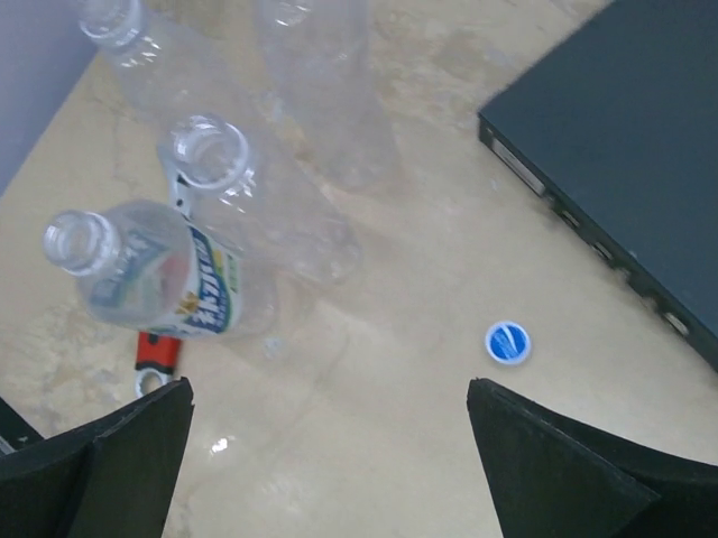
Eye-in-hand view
Taking point (95, 436) as the reference, point (431, 53) is farther away by 327 mm.
The estimated depth of point (651, 344) from the camera is 334 mm.
The distance between the lens and point (276, 451) is 369 mm.
Between point (651, 344) and point (146, 101), the distance is 357 mm.
The range from the camera to point (479, 238) is 373 mm.
In the depth comparison of point (146, 101) and point (128, 197), the closer one is point (146, 101).
